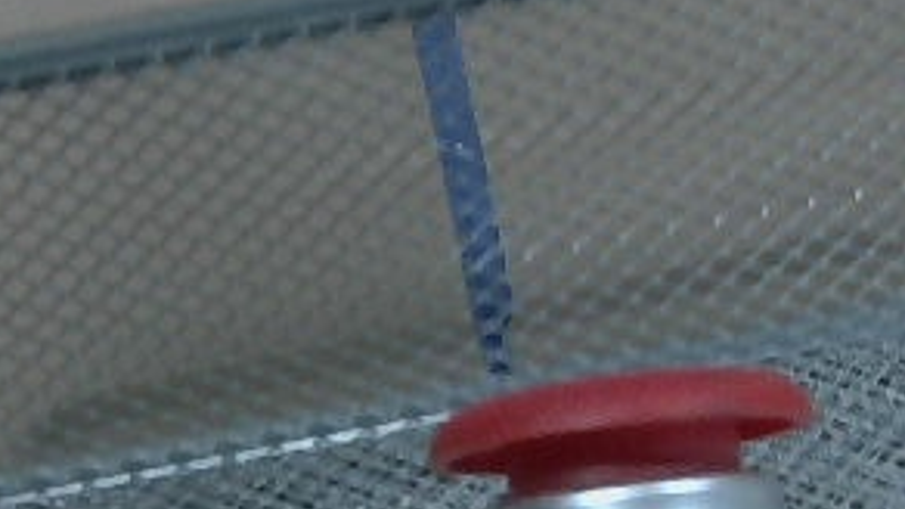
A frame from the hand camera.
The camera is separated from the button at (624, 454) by 15.8 centimetres.
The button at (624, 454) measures 1.2 centimetres across.
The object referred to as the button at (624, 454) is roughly 4.4 centimetres long.
